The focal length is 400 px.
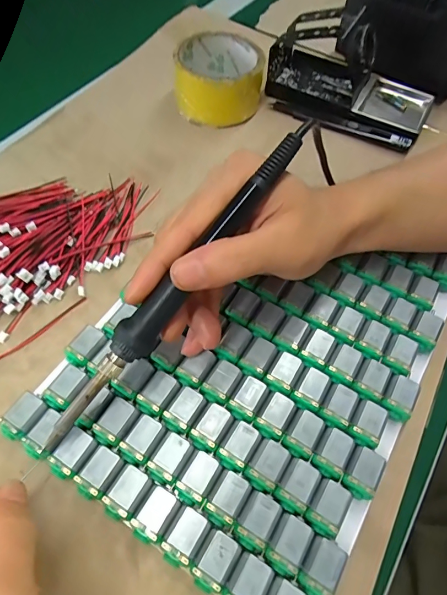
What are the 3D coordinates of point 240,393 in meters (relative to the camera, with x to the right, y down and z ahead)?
(0.011, 0.060, 0.245)

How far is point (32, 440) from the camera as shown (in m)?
0.225

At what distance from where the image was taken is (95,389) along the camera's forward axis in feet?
0.685

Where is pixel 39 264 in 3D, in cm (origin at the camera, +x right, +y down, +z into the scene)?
(-13.1, -2.3, 28.0)

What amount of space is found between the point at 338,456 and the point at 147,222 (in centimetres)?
22.2

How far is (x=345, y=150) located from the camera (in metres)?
0.401

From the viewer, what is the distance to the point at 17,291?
275 mm

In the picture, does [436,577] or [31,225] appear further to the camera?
[436,577]

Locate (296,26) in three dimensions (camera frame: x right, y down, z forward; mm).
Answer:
(74, -276, 407)

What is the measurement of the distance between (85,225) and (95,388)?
15.1cm

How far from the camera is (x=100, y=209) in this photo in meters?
0.324

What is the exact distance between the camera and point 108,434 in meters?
0.228

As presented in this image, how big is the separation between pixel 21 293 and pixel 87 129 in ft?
0.629

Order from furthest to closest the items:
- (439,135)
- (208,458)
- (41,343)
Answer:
(439,135) > (41,343) > (208,458)

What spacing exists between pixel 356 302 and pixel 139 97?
30.6 centimetres

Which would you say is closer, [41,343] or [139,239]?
[41,343]

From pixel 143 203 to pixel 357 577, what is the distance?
0.976 feet

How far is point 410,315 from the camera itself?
0.919 ft

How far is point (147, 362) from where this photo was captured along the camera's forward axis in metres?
0.253

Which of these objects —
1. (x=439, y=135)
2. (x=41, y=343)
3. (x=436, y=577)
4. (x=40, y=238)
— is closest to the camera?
(x=41, y=343)

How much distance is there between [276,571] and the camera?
0.664 feet

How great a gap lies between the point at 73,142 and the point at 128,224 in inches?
4.52

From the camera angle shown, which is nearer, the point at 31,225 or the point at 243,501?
the point at 243,501
